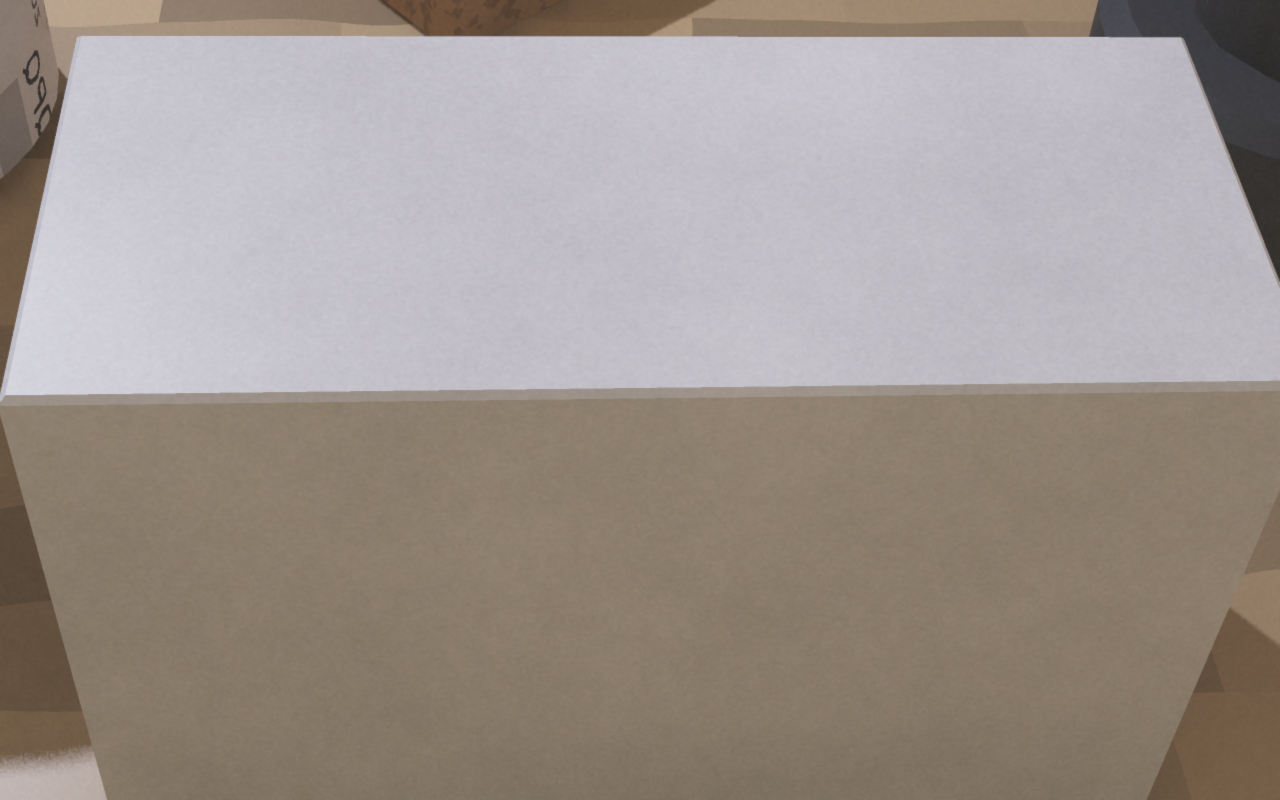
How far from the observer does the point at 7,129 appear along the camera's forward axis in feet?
1.161

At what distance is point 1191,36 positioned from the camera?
0.353m

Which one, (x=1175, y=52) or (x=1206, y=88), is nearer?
(x=1175, y=52)

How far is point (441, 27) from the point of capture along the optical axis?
395 mm

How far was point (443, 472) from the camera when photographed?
0.733 ft

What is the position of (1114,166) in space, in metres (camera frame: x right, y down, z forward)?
(0.058, -0.028, 0.245)

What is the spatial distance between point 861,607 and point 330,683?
67mm

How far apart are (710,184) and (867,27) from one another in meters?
0.181

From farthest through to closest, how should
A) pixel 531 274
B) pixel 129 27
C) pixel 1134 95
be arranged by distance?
pixel 129 27 → pixel 1134 95 → pixel 531 274

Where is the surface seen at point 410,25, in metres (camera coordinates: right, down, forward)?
(-0.046, -0.075, 0.403)

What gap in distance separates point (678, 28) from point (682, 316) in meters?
0.194

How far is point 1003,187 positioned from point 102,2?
0.748 feet

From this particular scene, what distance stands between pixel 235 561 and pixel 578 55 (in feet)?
0.252

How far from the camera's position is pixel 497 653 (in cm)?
24.9

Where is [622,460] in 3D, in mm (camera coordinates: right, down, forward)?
(-2, 7, 224)

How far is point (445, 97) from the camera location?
248 millimetres

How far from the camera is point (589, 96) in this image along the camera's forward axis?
250 mm

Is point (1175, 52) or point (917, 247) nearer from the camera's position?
point (917, 247)

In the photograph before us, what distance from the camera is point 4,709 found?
0.948 feet

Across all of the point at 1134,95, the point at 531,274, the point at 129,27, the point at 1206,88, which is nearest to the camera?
the point at 531,274

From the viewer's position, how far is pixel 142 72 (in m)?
0.249

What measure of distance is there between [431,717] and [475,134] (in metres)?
0.075
